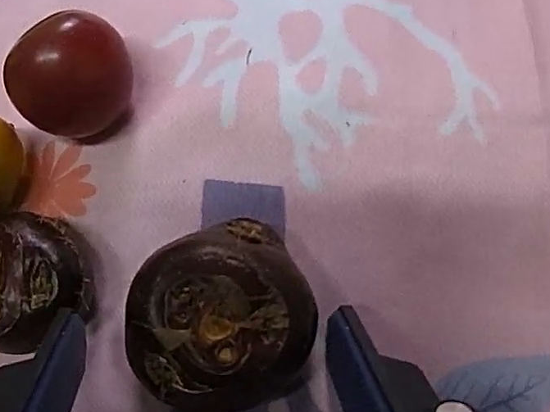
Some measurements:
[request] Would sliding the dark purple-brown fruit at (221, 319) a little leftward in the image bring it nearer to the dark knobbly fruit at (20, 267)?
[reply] yes
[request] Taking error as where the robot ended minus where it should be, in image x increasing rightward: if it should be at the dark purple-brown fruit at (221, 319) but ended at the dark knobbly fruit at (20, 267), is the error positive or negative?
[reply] negative
